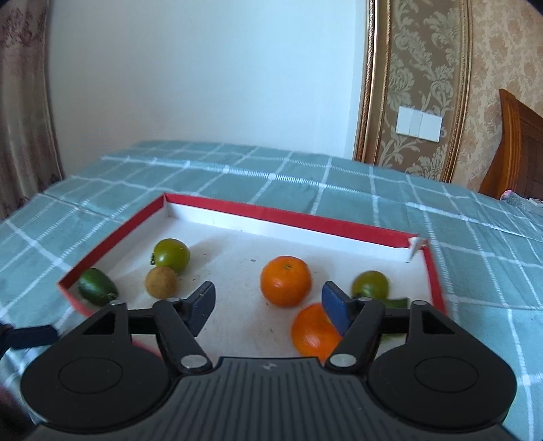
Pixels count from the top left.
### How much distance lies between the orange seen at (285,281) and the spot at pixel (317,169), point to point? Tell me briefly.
Close to 33.5cm.

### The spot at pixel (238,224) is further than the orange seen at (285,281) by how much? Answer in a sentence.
That's about 9.9cm.

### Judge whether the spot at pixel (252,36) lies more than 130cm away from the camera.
no

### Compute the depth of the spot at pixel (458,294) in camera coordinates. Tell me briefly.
Around 21.1cm.

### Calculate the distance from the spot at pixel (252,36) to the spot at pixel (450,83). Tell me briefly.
Close to 65.3cm.

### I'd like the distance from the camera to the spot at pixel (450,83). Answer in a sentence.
It's about 56.8cm away.

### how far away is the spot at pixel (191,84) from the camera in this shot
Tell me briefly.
Around 71.1cm.

